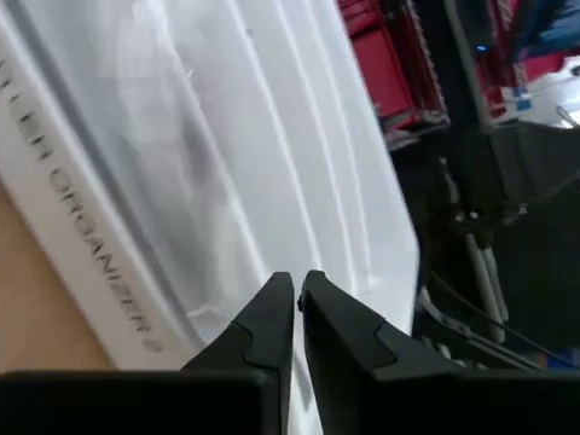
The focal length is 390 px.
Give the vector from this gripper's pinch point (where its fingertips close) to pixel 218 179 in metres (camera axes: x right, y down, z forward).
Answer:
(-0.027, -0.034, 0.028)

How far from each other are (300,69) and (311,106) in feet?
0.077

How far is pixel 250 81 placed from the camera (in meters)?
0.178

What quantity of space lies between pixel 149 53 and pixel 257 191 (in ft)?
0.285

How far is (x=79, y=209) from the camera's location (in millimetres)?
96

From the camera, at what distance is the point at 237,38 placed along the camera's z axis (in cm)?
17.1

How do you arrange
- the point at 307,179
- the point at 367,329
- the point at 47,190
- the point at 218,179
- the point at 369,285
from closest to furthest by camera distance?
the point at 367,329
the point at 47,190
the point at 218,179
the point at 307,179
the point at 369,285

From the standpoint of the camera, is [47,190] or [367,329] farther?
[47,190]

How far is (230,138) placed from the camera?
0.178 metres

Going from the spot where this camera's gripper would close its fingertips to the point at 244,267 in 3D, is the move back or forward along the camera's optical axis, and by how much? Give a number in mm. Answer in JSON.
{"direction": "forward", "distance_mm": 39}

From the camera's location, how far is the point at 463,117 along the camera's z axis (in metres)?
0.860

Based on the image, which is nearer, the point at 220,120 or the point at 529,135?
the point at 220,120

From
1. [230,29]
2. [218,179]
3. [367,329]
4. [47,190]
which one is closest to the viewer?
[367,329]

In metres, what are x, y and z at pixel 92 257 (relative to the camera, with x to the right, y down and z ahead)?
(-0.054, 0.011, 0.102)

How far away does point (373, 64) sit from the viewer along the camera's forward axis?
2172mm

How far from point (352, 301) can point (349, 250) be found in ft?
0.668

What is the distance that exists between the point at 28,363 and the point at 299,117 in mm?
190

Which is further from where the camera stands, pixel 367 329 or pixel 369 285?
pixel 369 285

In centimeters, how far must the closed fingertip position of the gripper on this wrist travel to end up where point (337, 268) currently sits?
16.4

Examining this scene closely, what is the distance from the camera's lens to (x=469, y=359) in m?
0.472

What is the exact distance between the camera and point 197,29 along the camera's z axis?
159mm

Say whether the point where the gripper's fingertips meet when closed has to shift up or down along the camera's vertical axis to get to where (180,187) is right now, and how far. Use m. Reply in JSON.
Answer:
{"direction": "up", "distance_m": 0.030}

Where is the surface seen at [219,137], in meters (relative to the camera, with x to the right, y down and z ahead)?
(-0.032, -0.036, 0.172)

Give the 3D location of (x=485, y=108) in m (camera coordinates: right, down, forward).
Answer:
(0.403, -0.227, 0.843)

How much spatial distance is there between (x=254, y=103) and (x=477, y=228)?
290 millimetres

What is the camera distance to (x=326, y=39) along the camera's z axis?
308 mm

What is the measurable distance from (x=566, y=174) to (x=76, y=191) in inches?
14.78
